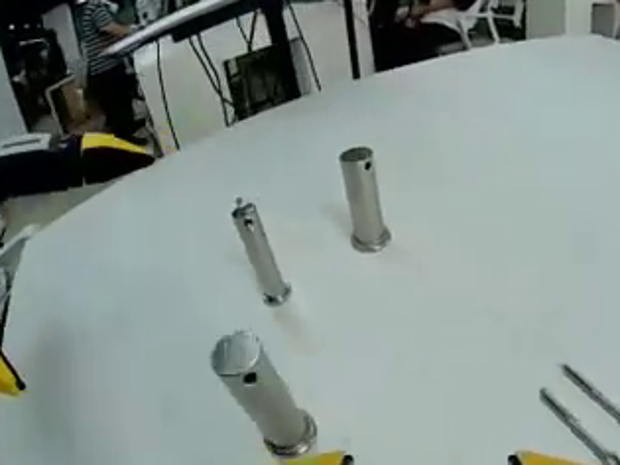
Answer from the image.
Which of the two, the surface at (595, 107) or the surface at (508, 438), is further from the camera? The surface at (595, 107).
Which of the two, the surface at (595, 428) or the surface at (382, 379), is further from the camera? The surface at (382, 379).
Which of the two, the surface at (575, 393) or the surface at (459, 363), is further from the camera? The surface at (459, 363).
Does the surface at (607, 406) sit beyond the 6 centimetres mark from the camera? Yes.
